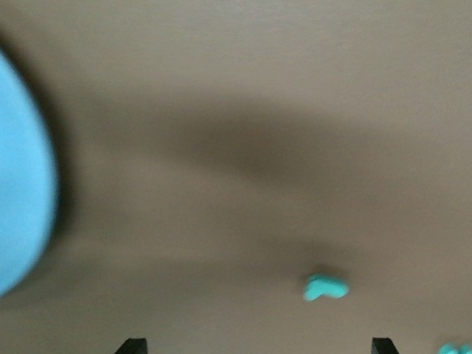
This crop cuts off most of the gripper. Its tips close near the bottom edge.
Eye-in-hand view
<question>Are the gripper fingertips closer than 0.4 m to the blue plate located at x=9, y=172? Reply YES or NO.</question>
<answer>YES</answer>
